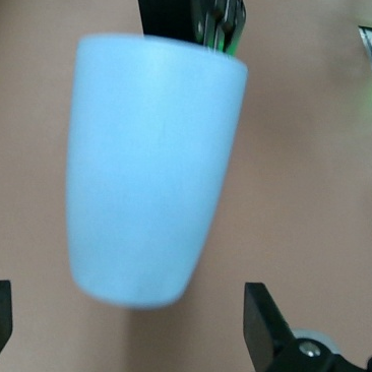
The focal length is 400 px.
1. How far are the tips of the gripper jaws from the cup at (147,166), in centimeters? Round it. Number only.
5
